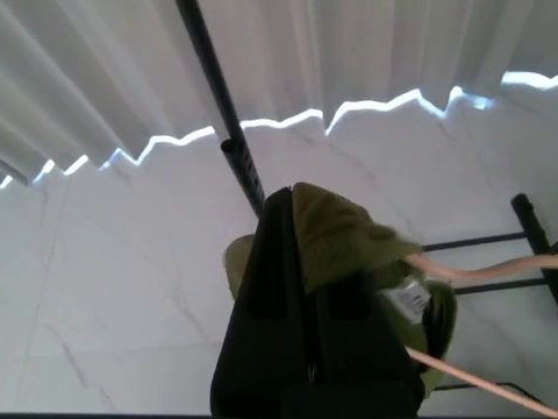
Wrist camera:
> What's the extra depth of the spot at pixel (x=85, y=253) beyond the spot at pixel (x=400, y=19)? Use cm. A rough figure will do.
24 centimetres
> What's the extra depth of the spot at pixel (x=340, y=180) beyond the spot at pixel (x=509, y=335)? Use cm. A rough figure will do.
31 centimetres
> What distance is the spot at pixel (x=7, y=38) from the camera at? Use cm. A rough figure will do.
106 centimetres
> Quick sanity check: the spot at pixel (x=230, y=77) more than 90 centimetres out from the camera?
yes
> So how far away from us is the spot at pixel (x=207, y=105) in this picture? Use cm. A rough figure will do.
133 centimetres
